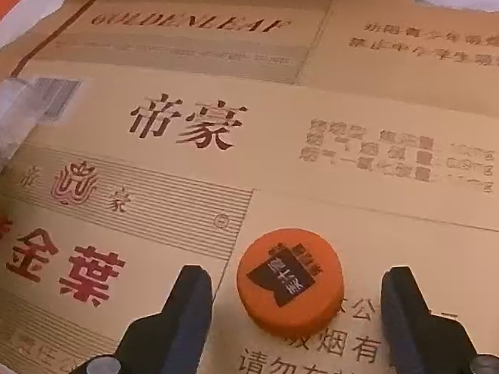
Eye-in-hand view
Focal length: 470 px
Query: For the orange cap at (289, 275), is its width over 10 millimetres?
1) Yes
2) No
Result: 1
Query: I want to know how far the orange cap at (289, 275) is from the camera.
1) 123 millimetres
2) 364 millimetres
3) 211 millimetres
4) 71 millimetres
Result: 1
